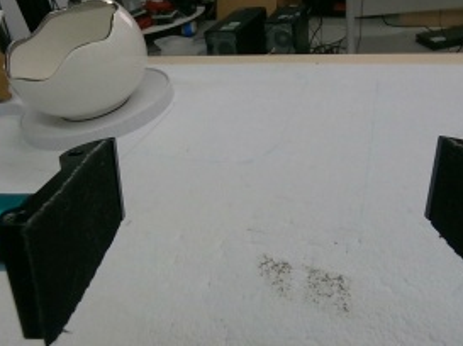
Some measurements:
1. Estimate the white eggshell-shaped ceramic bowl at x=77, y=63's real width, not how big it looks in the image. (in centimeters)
12.6 cm.
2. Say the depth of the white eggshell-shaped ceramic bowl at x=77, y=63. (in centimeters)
31.5 cm.
